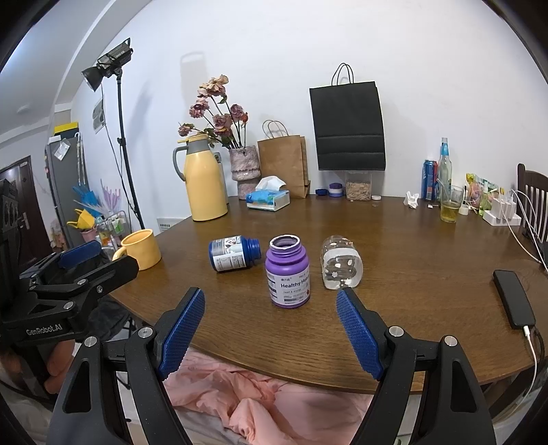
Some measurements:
Locate the purple bottle with one point.
(288, 272)
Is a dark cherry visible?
no
Does this frame include the blue bottle?
yes
Which is closer to where the photo was taken from, the spot at pixel (166, 159) or the spot at pixel (117, 152)? Tell me briefly.
The spot at pixel (166, 159), by the look of it.
